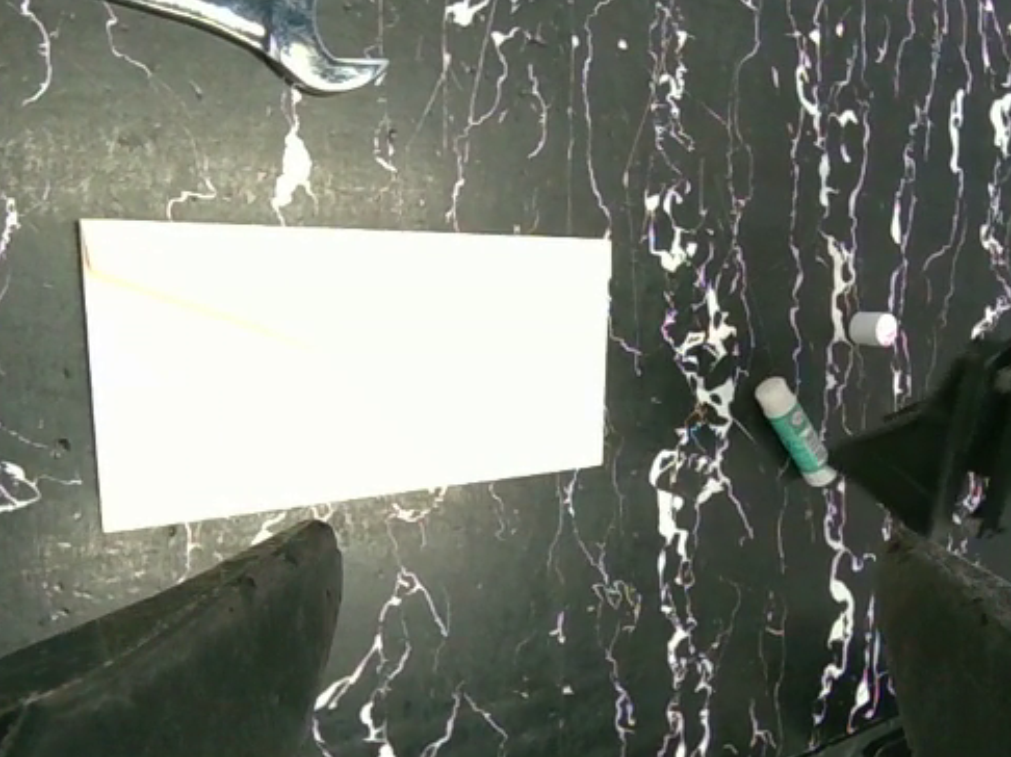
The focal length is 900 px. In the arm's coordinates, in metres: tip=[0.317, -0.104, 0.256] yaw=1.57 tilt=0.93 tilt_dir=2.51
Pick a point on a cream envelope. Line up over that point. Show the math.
Cream envelope: pixel (331, 362)
Going straight down, the gripper lands at: (218, 389)
Error right in the image ≈ 0.043 m
Error up in the image ≈ 0.008 m
Image right, in the arm's axes = (cos(yaw), sin(yaw)) = (cos(1.57), sin(1.57)) = (0.001, 1.000)
Image up, in the arm's axes = (-sin(yaw), cos(yaw)) = (-1.000, 0.001)
Move = error right * image right + error up * image up = 0.043 * (0.001, 1.000) + 0.008 * (-1.000, 0.001) = (-0.008, 0.043) m
Goal = tip + move = (0.317, -0.104) + (-0.008, 0.043) = (0.309, -0.061) m
Distance to move = sqrt((-0.008)^2 + 0.043^2) = 0.044 m
Lined up to begin with (within 0.02 m)? 0.044 >= 0.02, so no
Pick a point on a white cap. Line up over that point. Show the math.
White cap: pixel (870, 325)
Going straight down, the gripper lands at: (218, 389)
Error right in the image ≈ 0.366 m
Error up in the image ≈ 0.012 m
Image right, in the arm's axes = (cos(yaw), sin(yaw)) = (cos(1.57), sin(1.57)) = (0.001, 1.000)
Image up, in the arm's axes = (-sin(yaw), cos(yaw)) = (-1.000, 0.001)
Move = error right * image right + error up * image up = 0.366 * (0.001, 1.000) + 0.012 * (-1.000, 0.001) = (-0.012, 0.366) m
Goal = tip + move = (0.317, -0.104) + (-0.012, 0.366) = (0.305, 0.262) m
Distance to move = sqrt((-0.012)^2 + 0.366^2) = 0.366 m
Lined up to begin with (within 0.02 m)? 0.366 >= 0.02, so no
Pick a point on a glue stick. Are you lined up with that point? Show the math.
Glue stick: pixel (797, 431)
Going straight down, the gripper lands at: (218, 389)
Error right in the image ≈ 0.307 m
Error up in the image ≈ -0.047 m
Image right, in the arm's axes = (cos(yaw), sin(yaw)) = (cos(1.57), sin(1.57)) = (0.001, 1.000)
Image up, in the arm's axes = (-sin(yaw), cos(yaw)) = (-1.000, 0.001)
Move = error right * image right + error up * image up = 0.307 * (0.001, 1.000) + (-0.047) * (-1.000, 0.001) = (0.047, 0.307) m
Goal = tip + move = (0.317, -0.104) + (0.047, 0.307) = (0.364, 0.203) m
Distance to move = sqrt(0.047^2 + 0.307^2) = 0.311 m
Lined up (within 0.02 m)? 0.311 >= 0.02, so no
